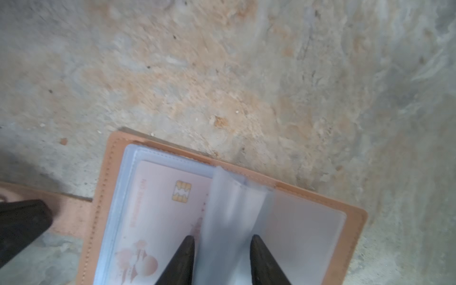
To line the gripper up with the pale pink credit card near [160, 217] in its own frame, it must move 0.8 centimeters up.
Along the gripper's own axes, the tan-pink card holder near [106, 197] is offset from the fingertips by 6.9 centimeters left, 2.2 centimeters up and 1.1 centimeters forward.
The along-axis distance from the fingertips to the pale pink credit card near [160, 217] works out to 1.1 centimeters.
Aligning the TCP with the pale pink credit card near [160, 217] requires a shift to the left.
